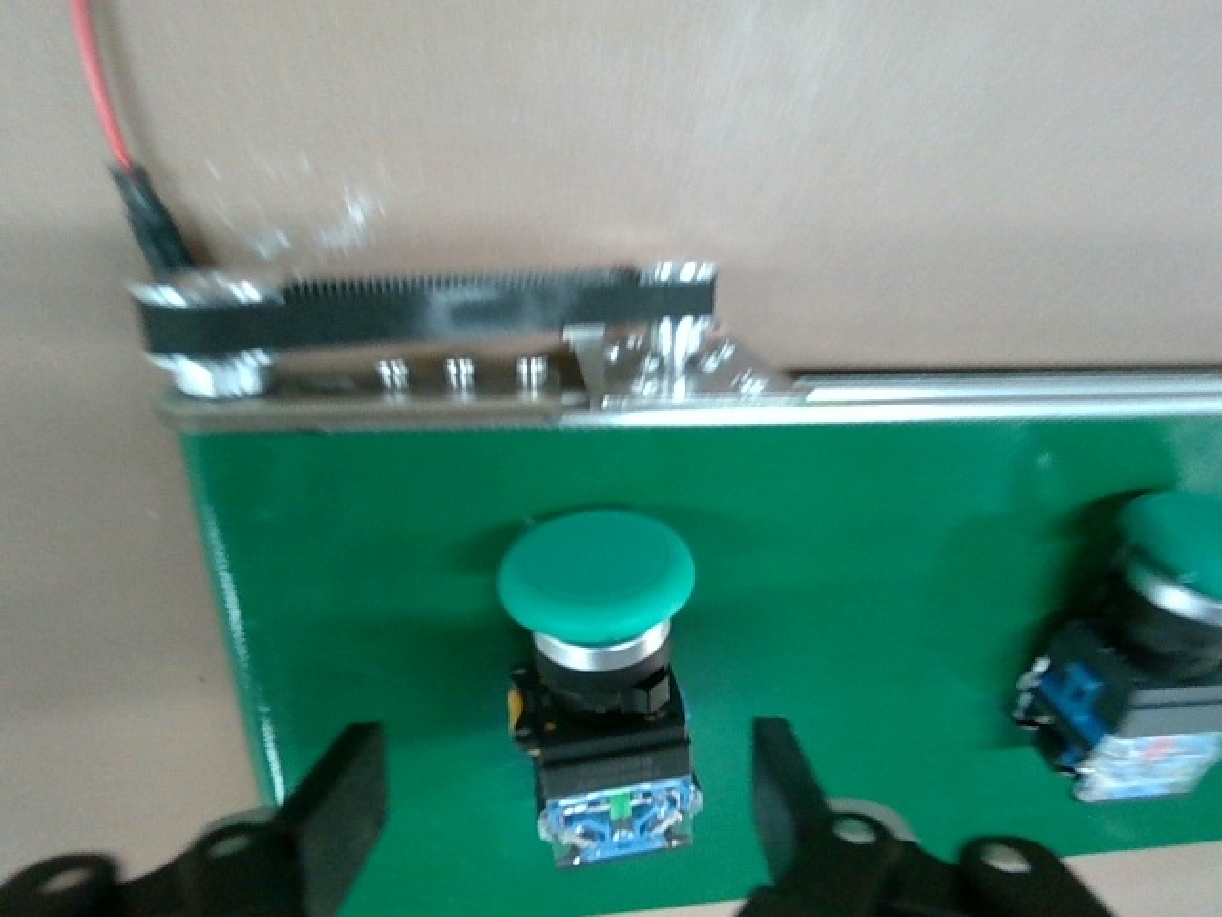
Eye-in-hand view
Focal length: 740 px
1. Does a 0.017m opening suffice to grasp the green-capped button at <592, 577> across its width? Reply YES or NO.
NO.
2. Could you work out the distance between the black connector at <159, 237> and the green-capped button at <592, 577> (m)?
Approximately 0.142m.
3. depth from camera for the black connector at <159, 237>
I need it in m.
Approximately 0.187m.
